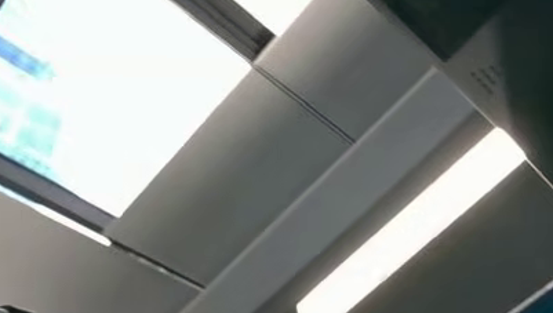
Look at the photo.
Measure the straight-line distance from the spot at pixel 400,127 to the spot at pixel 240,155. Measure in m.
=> Around 0.81m
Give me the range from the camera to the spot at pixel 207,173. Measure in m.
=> Around 3.20m
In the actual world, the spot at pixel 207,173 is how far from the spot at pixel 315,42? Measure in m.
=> Around 0.86m
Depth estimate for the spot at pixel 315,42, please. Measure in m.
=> Around 2.92m
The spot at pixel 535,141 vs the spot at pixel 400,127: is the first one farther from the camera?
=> Nope
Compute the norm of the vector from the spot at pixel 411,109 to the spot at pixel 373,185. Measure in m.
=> Around 0.45m
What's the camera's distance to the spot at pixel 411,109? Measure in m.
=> Around 2.96m
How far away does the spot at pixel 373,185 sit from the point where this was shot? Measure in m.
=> Around 3.16m
